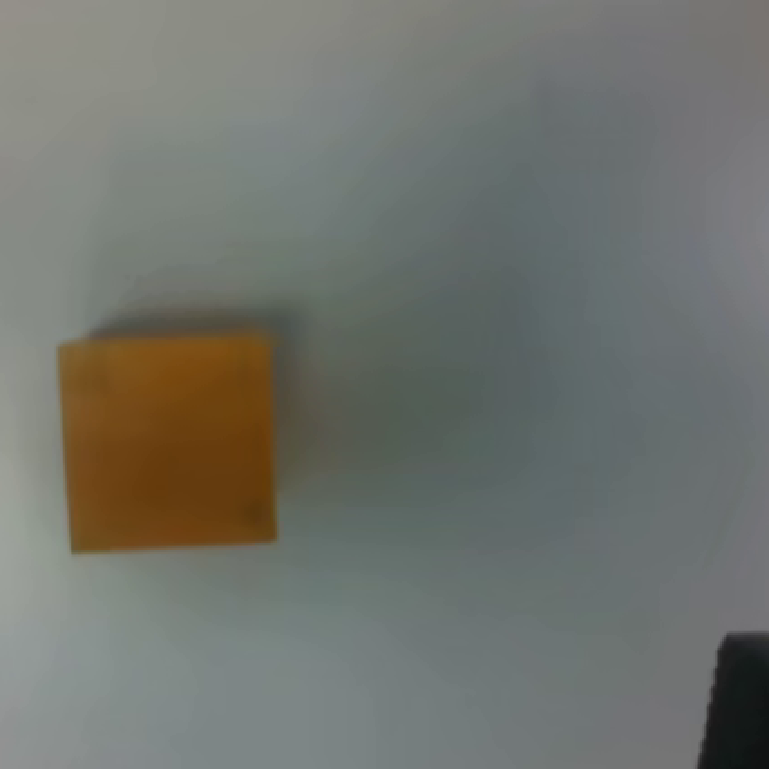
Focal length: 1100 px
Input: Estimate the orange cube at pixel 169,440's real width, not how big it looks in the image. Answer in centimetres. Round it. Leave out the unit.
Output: 4
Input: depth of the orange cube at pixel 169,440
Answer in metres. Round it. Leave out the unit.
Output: 0.20
